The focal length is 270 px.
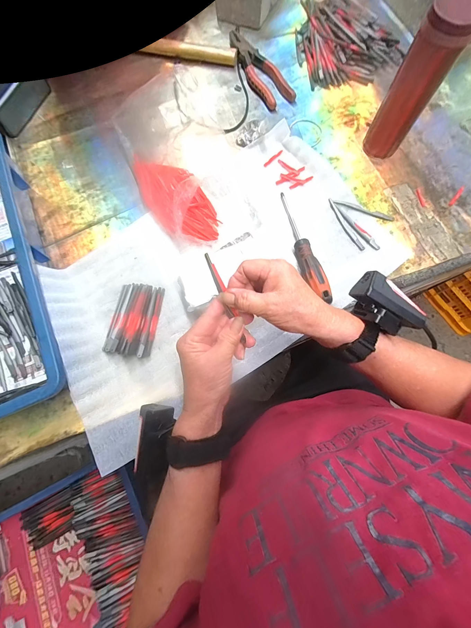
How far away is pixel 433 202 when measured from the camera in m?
0.45

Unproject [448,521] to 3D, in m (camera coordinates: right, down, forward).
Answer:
(0.116, 0.113, 0.146)

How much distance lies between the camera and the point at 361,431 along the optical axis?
0.24 meters

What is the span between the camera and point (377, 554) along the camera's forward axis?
15.1 centimetres

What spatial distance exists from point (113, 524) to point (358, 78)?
94.9 centimetres

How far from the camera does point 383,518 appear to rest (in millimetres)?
166

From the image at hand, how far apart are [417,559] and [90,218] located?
1.771 ft

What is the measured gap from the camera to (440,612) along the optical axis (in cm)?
11.8

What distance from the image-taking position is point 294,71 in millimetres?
533

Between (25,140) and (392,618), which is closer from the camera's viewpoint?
(392,618)

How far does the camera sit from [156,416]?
281 millimetres

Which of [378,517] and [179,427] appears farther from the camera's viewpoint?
[179,427]

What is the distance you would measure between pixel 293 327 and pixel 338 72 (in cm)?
55.0

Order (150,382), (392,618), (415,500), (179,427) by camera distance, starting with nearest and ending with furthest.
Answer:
(392,618) → (415,500) → (179,427) → (150,382)

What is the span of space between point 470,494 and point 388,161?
50.0 cm

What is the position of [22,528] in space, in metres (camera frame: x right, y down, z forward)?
(-0.420, 0.423, 0.530)

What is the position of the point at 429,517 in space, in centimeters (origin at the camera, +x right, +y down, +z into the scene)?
(11.1, 11.6, 15.3)

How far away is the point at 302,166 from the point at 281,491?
0.48 m

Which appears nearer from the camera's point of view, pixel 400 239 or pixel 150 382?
pixel 150 382

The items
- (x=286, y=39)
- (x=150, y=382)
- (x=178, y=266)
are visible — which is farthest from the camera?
(x=286, y=39)

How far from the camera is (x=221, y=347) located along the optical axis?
0.894 feet

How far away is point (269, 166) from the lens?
18.46 inches

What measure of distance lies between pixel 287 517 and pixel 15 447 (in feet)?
1.23
